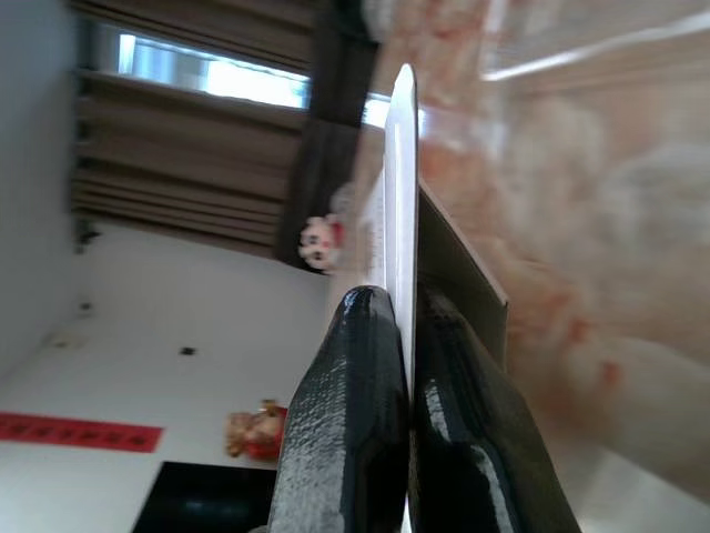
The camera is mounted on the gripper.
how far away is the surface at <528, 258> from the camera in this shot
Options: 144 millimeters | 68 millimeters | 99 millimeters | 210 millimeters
210 millimeters
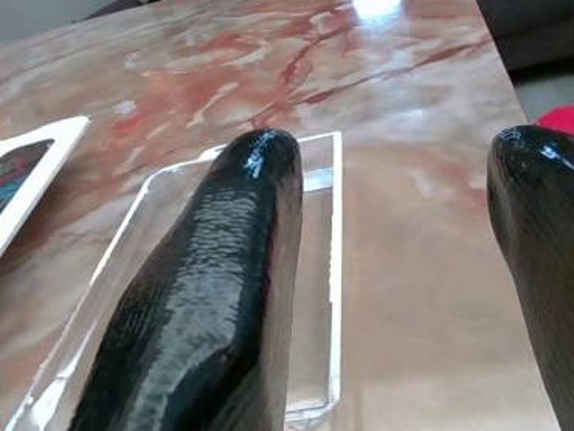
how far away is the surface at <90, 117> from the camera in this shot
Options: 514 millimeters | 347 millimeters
514 millimeters
